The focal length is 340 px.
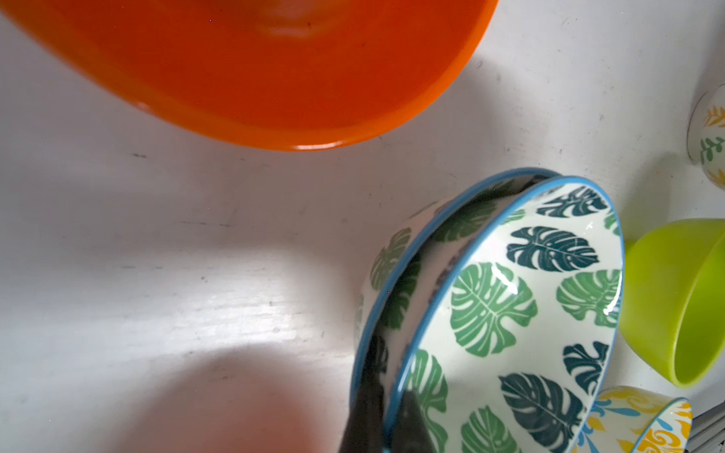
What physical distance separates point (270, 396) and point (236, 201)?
80 millimetres

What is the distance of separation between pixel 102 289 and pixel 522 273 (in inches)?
6.29

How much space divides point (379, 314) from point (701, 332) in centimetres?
29.7

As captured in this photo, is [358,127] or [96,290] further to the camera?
[96,290]

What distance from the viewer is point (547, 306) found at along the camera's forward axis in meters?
0.151

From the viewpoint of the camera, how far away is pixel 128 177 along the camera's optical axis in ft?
0.356

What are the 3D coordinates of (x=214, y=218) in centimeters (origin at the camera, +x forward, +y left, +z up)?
(12.2, 5.1, 0.3)

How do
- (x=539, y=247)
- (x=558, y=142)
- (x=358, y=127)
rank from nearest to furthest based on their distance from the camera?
(x=358, y=127)
(x=539, y=247)
(x=558, y=142)

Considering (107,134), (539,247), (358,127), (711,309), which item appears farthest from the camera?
(711,309)

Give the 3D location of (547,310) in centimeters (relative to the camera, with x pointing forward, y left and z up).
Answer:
(15.1, -8.6, -3.6)

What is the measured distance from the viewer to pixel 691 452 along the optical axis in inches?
18.56

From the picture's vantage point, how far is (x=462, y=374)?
0.156 metres

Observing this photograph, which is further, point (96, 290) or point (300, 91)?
point (96, 290)

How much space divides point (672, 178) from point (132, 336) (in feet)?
1.200

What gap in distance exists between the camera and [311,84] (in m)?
0.085

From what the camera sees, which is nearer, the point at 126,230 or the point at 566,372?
the point at 126,230

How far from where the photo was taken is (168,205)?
11.5 centimetres

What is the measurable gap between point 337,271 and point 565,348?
0.108 metres

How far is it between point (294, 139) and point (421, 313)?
1.82 inches

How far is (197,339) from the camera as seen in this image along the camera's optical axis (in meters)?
0.130

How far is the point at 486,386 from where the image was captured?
0.510 ft

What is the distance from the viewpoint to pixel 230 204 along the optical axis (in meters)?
0.123

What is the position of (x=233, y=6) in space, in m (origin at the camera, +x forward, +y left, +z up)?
(0.098, 0.037, 0.059)
